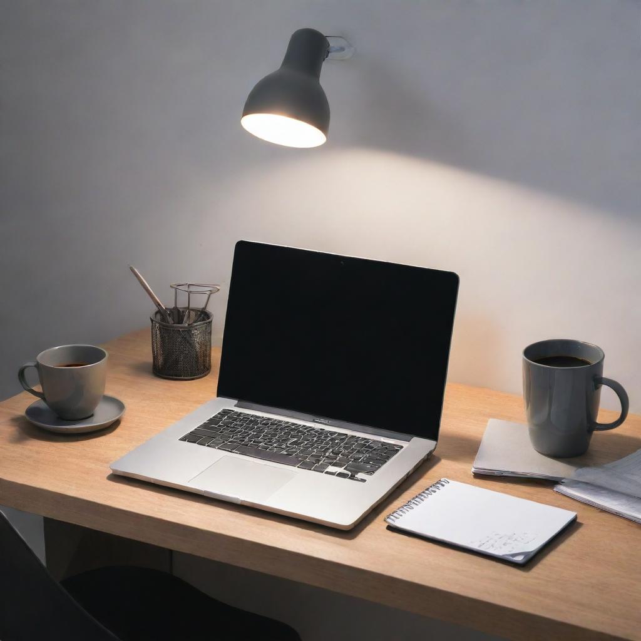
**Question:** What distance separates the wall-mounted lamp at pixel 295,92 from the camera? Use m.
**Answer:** 1.554 m

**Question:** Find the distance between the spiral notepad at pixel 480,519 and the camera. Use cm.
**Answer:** 135.9 cm

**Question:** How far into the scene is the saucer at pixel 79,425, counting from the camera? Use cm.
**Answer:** 152.7 cm

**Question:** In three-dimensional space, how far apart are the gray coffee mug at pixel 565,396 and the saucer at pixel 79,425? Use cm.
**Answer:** 62.9 cm

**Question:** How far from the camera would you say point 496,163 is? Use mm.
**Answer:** 1697 mm

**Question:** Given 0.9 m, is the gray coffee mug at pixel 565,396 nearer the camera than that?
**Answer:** no

